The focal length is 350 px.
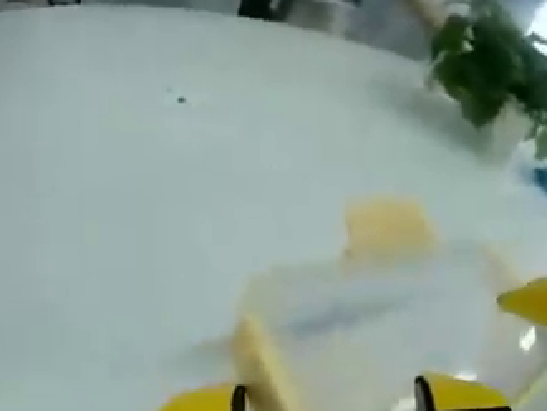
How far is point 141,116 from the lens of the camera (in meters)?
0.379

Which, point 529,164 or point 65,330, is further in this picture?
point 529,164

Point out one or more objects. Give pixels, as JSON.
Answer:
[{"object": "clear container", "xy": [395, 345]}]

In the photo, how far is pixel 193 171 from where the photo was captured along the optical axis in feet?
1.057

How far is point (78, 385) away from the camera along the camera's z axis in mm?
152

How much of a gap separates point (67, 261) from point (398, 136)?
1.590 feet

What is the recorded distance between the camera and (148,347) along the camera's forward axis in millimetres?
183

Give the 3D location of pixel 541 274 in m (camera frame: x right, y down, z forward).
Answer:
(0.322, 0.082, 0.332)

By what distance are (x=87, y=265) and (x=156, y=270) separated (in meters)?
0.050

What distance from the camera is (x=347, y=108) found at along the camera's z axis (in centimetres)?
55.5

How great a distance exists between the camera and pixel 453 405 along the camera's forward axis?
0.072 metres

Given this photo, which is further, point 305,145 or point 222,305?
point 305,145

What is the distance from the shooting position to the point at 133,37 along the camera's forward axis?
612 millimetres

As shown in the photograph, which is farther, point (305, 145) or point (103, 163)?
point (305, 145)

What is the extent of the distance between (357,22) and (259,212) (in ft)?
9.814

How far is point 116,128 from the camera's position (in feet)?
1.144

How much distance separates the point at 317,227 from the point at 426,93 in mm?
714

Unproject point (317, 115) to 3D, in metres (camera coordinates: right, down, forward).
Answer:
(0.061, -0.131, 0.497)
